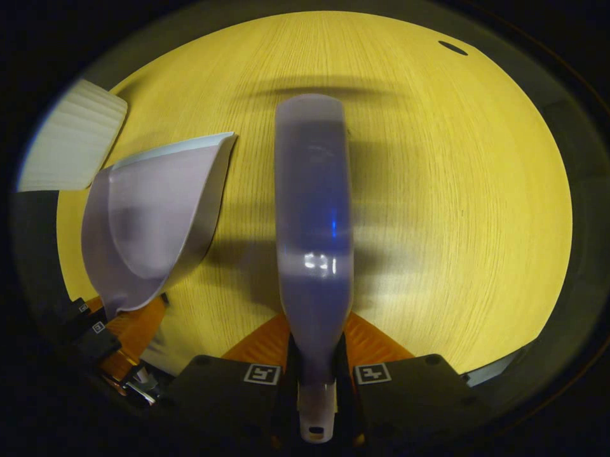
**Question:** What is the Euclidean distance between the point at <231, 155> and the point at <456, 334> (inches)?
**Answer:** About 11in

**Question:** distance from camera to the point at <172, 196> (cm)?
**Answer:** About 16cm

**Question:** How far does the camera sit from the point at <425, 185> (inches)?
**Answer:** About 5in

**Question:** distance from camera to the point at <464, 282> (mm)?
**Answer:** About 133mm

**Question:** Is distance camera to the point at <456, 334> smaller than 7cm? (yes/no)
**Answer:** No

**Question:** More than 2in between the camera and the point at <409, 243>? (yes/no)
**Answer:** Yes

